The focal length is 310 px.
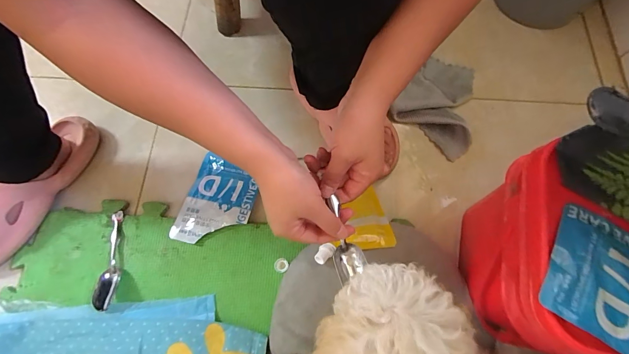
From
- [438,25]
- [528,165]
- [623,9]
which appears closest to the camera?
[438,25]

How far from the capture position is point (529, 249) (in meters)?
0.289

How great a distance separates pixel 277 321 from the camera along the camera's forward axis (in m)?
0.409

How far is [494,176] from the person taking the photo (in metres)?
0.517

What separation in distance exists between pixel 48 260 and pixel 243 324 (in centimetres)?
30.6

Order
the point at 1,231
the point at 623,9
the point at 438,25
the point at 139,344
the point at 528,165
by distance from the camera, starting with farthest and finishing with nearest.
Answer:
the point at 623,9 > the point at 1,231 > the point at 139,344 > the point at 528,165 > the point at 438,25

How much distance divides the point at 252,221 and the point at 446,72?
44.7cm

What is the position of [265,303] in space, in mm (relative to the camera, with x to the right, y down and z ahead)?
(-69, 178, 440)

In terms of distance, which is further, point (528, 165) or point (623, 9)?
point (623, 9)

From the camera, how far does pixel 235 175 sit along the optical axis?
20.20 inches

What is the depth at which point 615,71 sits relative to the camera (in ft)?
1.897

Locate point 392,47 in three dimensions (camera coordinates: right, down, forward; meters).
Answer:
(0.073, -0.121, 0.295)

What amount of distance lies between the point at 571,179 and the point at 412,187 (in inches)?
8.96

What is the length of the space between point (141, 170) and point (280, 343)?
35.5cm

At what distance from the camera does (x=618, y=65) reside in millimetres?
579

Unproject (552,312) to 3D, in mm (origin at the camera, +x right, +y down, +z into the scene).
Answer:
(194, 111, 255)

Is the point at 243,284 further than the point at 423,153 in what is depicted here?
No

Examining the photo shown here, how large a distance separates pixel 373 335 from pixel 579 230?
220 mm

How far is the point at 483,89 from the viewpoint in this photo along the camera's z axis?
1.885ft

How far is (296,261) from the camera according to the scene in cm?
43.3

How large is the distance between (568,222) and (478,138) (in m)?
0.281

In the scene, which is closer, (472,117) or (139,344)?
(139,344)

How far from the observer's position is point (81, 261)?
0.462 metres
